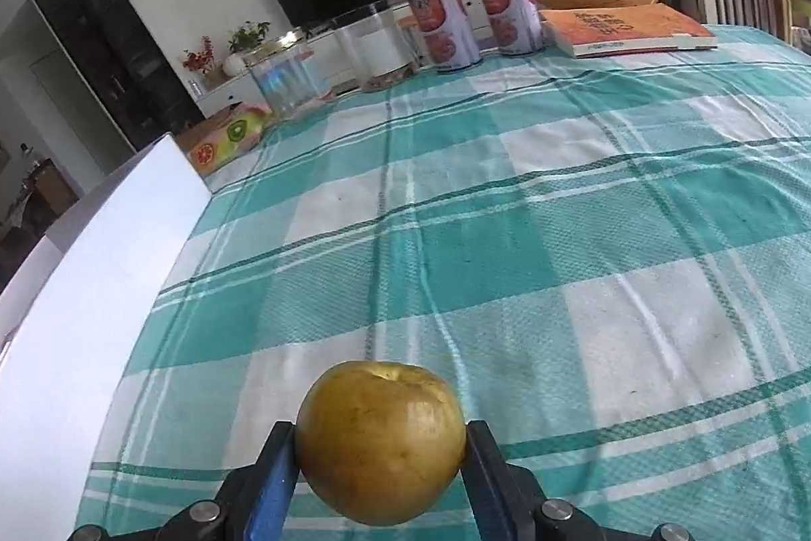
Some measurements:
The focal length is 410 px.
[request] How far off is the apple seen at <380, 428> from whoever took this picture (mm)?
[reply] Roughly 95 mm.
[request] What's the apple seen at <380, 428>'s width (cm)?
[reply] 4.4 cm or so.
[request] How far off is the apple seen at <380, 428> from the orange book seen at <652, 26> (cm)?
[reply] About 54.2 cm apart.
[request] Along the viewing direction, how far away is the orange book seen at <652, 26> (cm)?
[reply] Maybe 30.8 cm.
